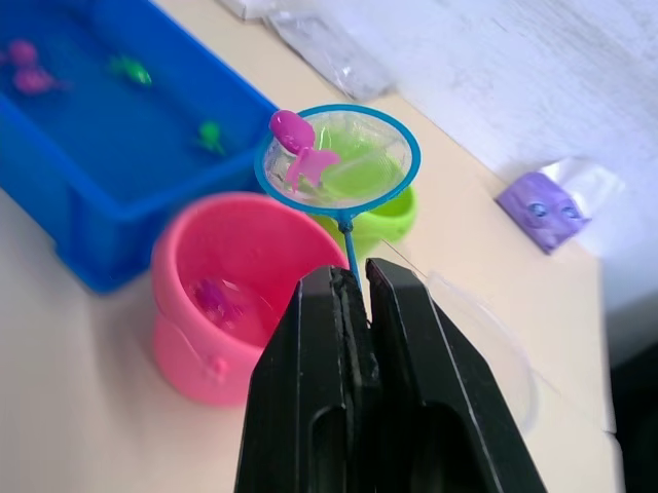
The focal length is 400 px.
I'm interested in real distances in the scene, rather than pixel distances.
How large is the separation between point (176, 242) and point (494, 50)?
66.1 centimetres

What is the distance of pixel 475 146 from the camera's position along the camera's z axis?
29.30 inches

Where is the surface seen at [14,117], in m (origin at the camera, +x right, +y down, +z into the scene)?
(-0.174, -0.070, 0.218)

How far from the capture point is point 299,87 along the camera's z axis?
571mm

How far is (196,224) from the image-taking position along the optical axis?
8.67 inches

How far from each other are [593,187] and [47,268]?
74.1 centimetres

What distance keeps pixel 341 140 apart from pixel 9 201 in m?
0.24

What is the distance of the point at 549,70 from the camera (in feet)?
2.10

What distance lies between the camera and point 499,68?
67.0 centimetres

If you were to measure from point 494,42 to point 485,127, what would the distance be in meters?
0.14

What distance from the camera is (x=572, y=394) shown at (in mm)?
450

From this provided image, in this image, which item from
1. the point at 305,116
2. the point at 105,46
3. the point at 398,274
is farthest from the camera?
the point at 105,46

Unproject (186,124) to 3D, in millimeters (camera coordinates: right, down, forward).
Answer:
(-139, -117, 390)

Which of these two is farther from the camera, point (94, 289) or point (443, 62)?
point (443, 62)

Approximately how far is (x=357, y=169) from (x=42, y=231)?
228mm

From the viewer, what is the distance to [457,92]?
71.6cm

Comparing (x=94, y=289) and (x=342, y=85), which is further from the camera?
(x=342, y=85)

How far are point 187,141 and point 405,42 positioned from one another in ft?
1.63

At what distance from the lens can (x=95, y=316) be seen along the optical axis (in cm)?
25.5

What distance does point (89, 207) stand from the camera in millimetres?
216

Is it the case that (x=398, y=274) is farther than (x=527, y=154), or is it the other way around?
(x=527, y=154)

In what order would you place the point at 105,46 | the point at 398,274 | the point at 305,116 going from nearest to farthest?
the point at 398,274
the point at 305,116
the point at 105,46

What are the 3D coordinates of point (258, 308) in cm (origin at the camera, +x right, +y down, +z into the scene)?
(-4.9, 4.4, 27.8)
